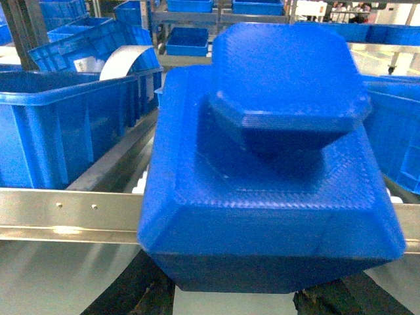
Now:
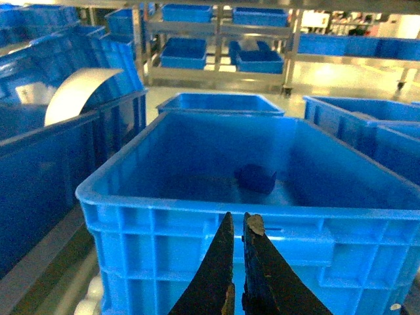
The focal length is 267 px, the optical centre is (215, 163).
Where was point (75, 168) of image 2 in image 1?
[124, 113]
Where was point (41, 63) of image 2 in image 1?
[93, 42]
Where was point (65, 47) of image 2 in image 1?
[110, 30]
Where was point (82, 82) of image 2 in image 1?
[126, 53]
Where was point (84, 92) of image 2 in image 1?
[128, 61]
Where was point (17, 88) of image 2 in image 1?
[75, 61]
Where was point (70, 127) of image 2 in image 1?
[123, 82]
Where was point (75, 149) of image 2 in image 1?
[124, 99]
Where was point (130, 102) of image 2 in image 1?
[151, 76]
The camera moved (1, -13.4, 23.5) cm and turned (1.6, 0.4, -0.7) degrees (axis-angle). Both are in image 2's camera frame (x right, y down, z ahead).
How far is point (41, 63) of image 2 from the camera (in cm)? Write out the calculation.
Same point in image 1: (93, 42)
Lens distortion: small
With the camera's turn undone = (93, 42) rotated by (-1.6, -0.4, 0.7) degrees = (94, 49)
Parallax in x = 94 − 41 = 53 px
Pixels from centre = 94 − 215 = -121 px
Depth = (focal length × move right − pixels from centre × move ahead) ÷ parallax = (267 × 1 − (-121) × 23.5) ÷ 53 = (267 − (-2843.5)) ÷ 53 = 3110.5 ÷ 53 = 58.7 cm
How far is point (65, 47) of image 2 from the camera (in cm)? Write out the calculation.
Same point in image 1: (110, 30)
Lens distortion: small
With the camera's turn undone = (110, 30) rotated by (-1.6, -0.4, 0.7) degrees = (111, 38)
Parallax in x = 111 − 65 = 46 px
Pixels from centre = 111 − 215 = -104 px
Depth = (focal length × move right − pixels from centre × move ahead) ÷ parallax = (267 × 1 − (-104) × 23.5) ÷ 46 = (267 − (-2444)) ÷ 46 = 2711 ÷ 46 = 58.9 cm
